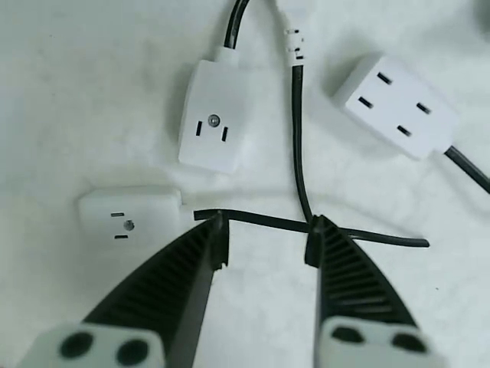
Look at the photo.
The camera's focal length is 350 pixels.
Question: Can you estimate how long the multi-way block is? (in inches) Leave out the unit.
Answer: 2.2

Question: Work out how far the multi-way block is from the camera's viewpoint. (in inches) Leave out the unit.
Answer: 6.0

